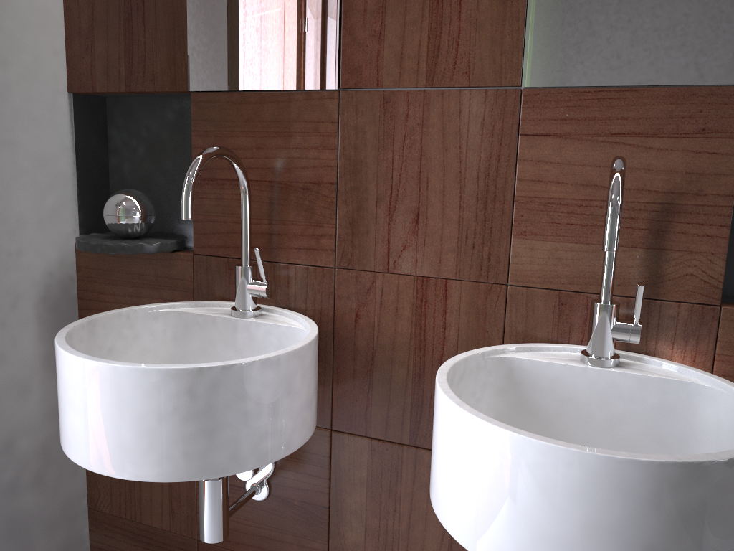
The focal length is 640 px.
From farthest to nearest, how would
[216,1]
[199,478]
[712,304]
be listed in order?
[216,1], [712,304], [199,478]

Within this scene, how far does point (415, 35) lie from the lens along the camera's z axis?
105 cm

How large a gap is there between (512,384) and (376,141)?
1.54ft

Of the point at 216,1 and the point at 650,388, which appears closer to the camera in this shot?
the point at 650,388

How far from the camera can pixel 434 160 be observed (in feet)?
3.53

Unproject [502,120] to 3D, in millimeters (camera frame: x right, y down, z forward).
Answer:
(219, -249, 1023)

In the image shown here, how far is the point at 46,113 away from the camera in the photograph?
1300 mm

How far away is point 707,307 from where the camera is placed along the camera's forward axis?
954 millimetres

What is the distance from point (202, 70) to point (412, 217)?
1.63 feet

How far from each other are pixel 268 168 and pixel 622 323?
675 mm

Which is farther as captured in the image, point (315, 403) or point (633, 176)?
point (315, 403)

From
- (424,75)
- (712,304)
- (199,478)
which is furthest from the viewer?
(424,75)

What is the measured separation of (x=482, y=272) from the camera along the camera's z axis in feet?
3.52

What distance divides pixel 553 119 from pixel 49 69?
3.29ft

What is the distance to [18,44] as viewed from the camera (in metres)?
1.23

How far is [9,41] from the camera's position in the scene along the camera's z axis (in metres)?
1.21

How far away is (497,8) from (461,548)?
934mm

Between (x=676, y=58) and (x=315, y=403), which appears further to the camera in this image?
(x=315, y=403)

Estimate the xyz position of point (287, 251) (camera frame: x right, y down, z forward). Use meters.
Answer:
(-0.15, -0.05, 1.21)

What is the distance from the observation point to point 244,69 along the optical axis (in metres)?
1.18

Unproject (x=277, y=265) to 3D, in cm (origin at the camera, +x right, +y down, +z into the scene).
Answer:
(-17, -2, 122)

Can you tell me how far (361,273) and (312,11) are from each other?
47 centimetres

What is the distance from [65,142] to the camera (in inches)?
53.2
